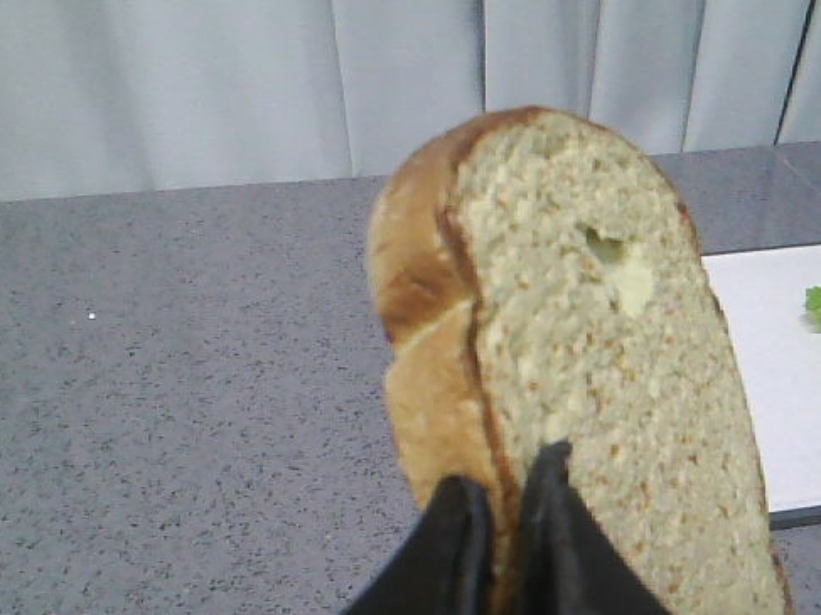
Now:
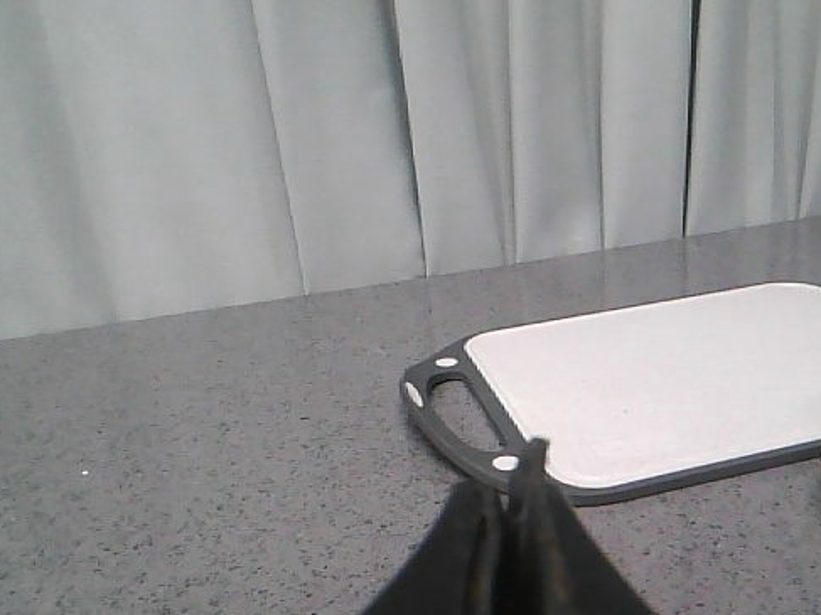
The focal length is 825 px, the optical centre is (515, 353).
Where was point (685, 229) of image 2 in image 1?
[778, 135]
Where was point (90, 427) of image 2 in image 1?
[121, 345]
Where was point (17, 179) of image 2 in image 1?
[43, 29]
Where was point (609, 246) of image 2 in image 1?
[689, 149]
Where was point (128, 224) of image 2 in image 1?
[165, 87]
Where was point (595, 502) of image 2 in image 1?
hidden
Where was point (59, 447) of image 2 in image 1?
[90, 369]
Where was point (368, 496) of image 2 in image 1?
[399, 493]
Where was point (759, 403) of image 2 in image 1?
out of view
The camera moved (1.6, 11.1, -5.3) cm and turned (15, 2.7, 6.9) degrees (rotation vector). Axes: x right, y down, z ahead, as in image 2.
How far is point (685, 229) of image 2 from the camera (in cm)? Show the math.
Same point in image 1: (778, 135)
Lens distortion: small
Without the rotation = (778, 135) rotated by (-15, -2.7, -6.9) degrees = (713, 331)
Shift in y = 331 - 229 = 102 px
Pixels from centre = 331 - 353 = -22 px
Depth = (focal length × move down - pixels from centre × move ahead) / shift = (825 × 11.1 - (-22) × (-5.3)) / 102 = (9157.5 - 116.6) / 102 = 9040.9 / 102 = 88.6 cm
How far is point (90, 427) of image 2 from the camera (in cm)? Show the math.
Same point in image 1: (121, 345)
Lens distortion: small
Without the rotation = (121, 345) rotated by (-15, -2.7, -6.9) degrees = (70, 622)
Shift in y = 622 - 427 = 195 px
Pixels from centre = 622 - 353 = 269 px
Depth = (focal length × move down - pixels from centre × move ahead) / shift = (825 × 11.1 - 269 × (-5.3)) / 195 = (9157.5 - (-1425.7)) / 195 = 10583.2 / 195 = 54.3 cm
